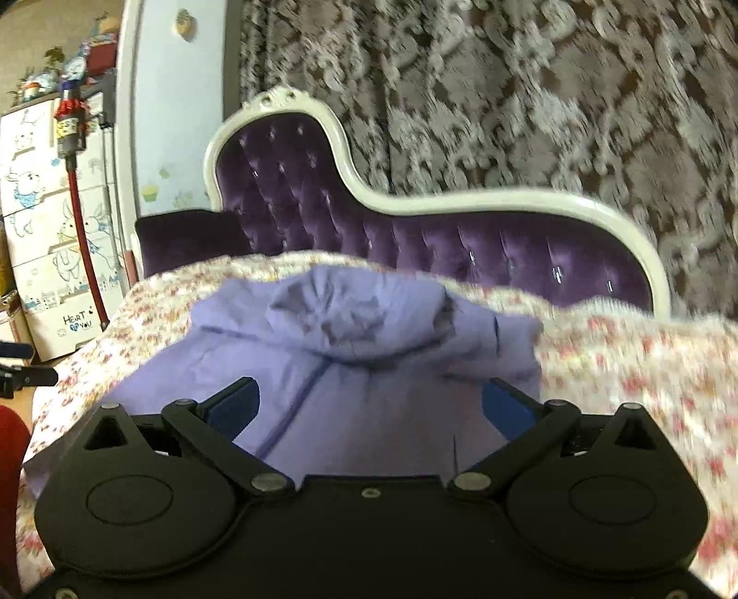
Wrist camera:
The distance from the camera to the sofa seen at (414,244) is 29.2 inches.
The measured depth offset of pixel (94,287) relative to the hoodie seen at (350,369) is 20.9 inches.
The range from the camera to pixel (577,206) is 20.1 inches.
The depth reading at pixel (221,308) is 16.8 inches.
